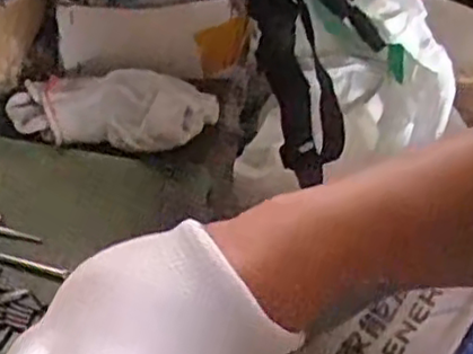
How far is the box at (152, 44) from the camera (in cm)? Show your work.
Edges: (57, 42), (247, 39)
True size ≈ 12.6 cm
Size in pixels = √((247 − 57)² + (42 − 39)²) = 190 px
Focal length ≈ 730 px
Distance = focal length × true size ÷ size in pixels = 730 × 12.6 ÷ 190 = 48.4 cm
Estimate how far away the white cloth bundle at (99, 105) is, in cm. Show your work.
Edges: (8, 100), (218, 119)
True size ≈ 13.2 cm
Size in pixels = √((218 − 8)² + (119 − 100)²) = 211 px
Distance = focal length × true size ÷ size in pixels = 730 × 13.2 ÷ 211 = 45.7 cm
